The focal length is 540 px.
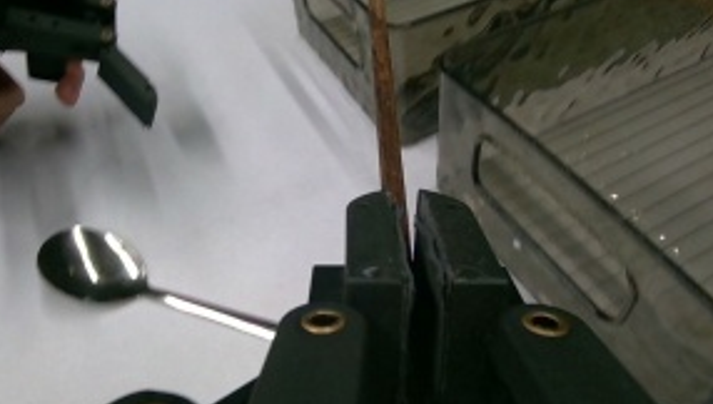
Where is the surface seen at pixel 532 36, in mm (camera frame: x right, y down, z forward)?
(80, -76, 248)

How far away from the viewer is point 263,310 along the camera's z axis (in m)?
0.241

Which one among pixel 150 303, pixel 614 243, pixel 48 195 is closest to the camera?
pixel 614 243

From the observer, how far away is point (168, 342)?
0.234 m

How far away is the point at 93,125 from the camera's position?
0.342 meters

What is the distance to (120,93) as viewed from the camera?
278mm

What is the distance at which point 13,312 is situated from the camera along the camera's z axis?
0.827 feet

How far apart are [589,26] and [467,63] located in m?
0.072

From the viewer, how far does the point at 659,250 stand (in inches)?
6.11

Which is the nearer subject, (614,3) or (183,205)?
(614,3)

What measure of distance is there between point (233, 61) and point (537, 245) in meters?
0.256

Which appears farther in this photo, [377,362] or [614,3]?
[614,3]

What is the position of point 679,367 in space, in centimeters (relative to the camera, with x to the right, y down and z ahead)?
(10.0, 5.1, 16.9)

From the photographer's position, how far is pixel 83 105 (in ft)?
1.169

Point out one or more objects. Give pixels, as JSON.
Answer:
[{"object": "brown chopstick", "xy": [387, 83]}]

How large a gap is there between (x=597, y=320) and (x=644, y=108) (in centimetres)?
16.4

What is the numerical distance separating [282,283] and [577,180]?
13.6 cm

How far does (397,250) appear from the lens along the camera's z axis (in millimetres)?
82
